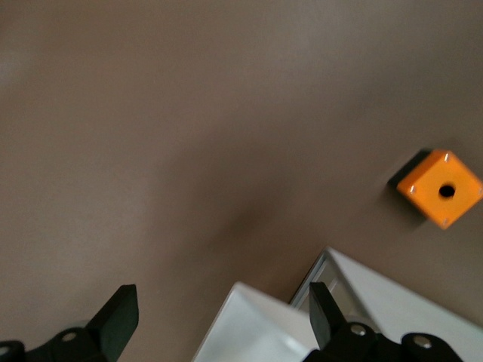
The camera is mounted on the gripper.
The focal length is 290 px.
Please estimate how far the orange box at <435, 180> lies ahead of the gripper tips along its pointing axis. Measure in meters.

around 0.224 meters

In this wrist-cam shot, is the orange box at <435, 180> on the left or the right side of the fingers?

right

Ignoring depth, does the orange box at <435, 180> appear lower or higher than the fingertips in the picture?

higher

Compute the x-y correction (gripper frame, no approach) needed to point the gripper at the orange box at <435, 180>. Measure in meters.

0.268 meters to the right / 0.036 meters up

